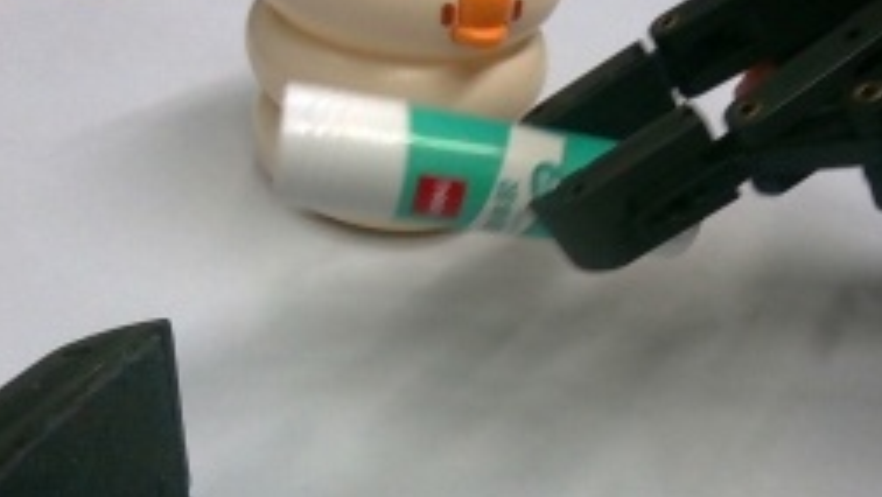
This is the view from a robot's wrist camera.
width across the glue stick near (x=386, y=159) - 24 millimetres
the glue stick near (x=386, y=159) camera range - 154 millimetres
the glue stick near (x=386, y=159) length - 58 millimetres
